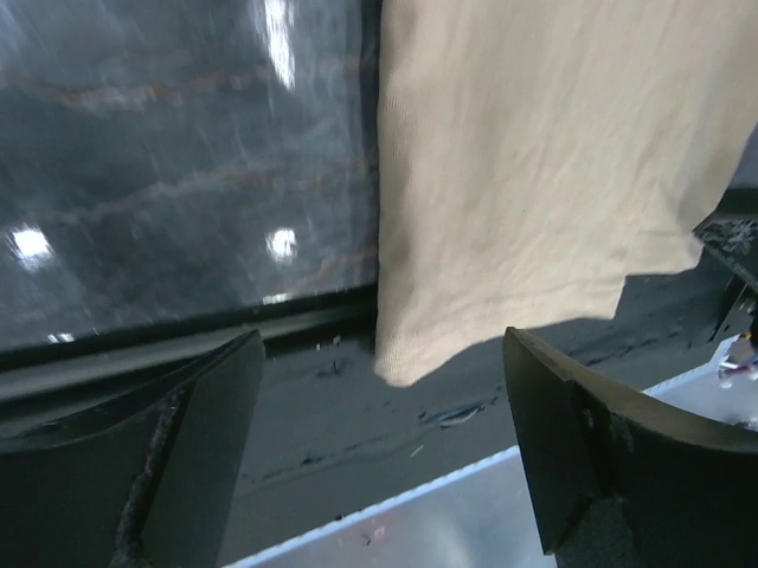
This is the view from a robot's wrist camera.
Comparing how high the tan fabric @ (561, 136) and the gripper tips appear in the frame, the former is higher.
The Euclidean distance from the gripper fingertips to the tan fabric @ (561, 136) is 99 mm.
